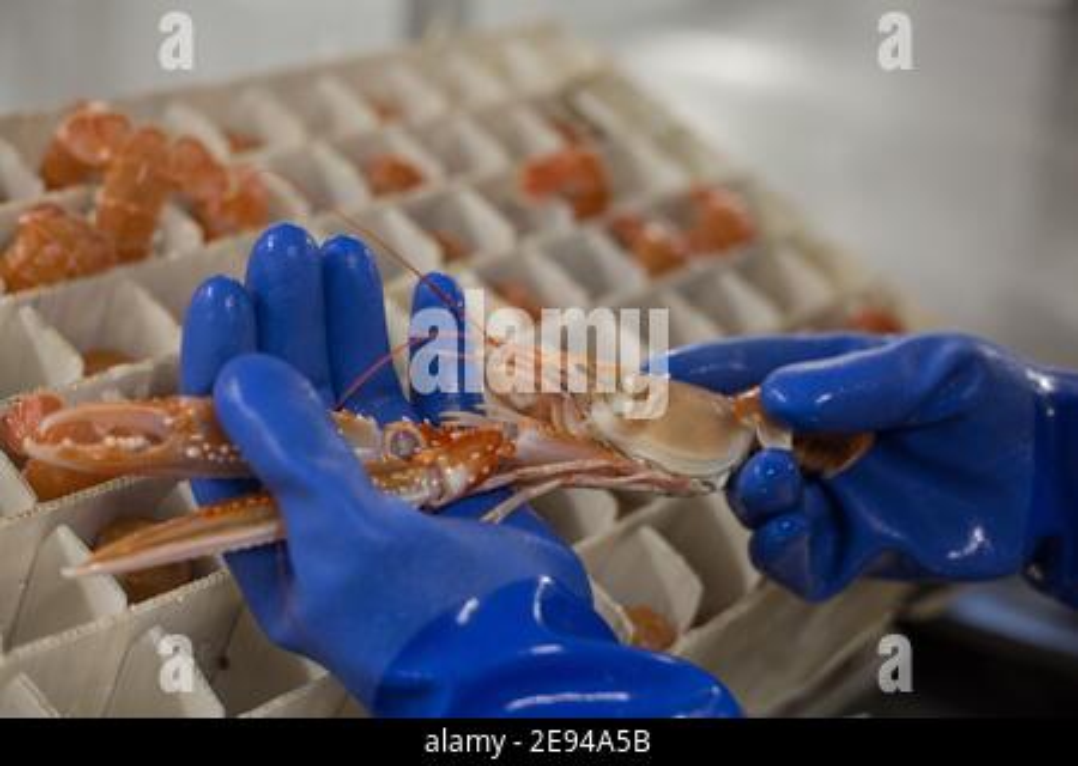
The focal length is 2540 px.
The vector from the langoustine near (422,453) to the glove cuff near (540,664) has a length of 102mm.
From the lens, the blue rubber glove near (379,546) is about 827mm away.
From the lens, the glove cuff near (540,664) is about 831mm away.
